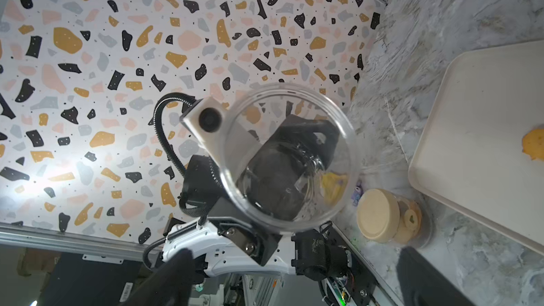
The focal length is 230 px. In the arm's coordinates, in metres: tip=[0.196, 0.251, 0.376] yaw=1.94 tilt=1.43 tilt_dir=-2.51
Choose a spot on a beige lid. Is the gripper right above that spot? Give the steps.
Beige lid: pixel (377, 209)
Spot straight below the gripper: right of the image
Offset right in the image ≈ -0.160 m
Offset up in the image ≈ 0.160 m
Image right, in the arm's axes = (cos(yaw), sin(yaw)) = (cos(1.94), sin(1.94)) = (-0.361, 0.933)
Image up, in the arm's axes = (-sin(yaw), cos(yaw)) = (-0.933, -0.361)
Move = offset right × image right + offset up × image up = -0.160 × (-0.361, 0.933) + 0.160 × (-0.933, -0.361) = (-0.092, -0.207) m
New position = tip + move = (0.196, 0.251) + (-0.092, -0.207) = (0.104, 0.044) m
Length of the move = √((-0.092)² + (-0.207)²) = 0.227 m
Lined up (within 0.02 m)? 0.227 ≥ 0.02, so no
